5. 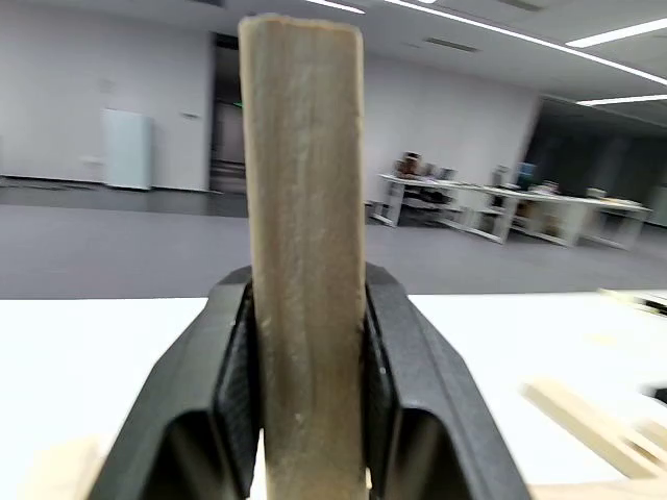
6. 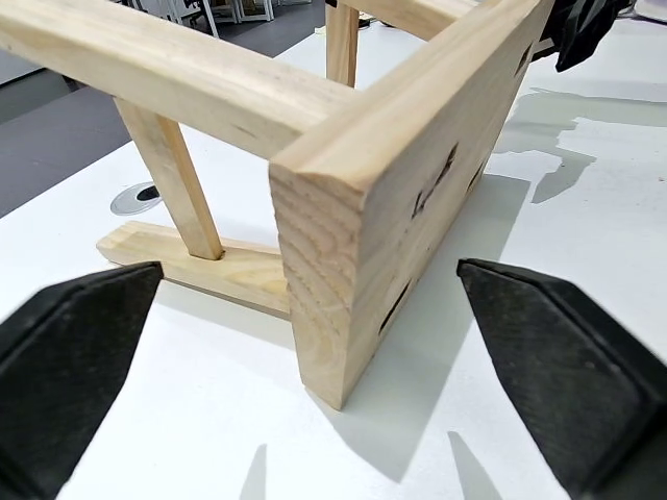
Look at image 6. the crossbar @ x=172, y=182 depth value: 180 millimetres.
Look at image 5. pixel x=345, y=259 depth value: 65 millimetres.
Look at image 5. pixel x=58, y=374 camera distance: 288 millimetres.
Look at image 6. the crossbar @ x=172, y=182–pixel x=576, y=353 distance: 193 millimetres.
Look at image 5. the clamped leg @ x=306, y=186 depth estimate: 64 millimetres.
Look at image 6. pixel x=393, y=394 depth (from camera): 164 millimetres.
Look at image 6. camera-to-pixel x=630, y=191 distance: 259 millimetres.
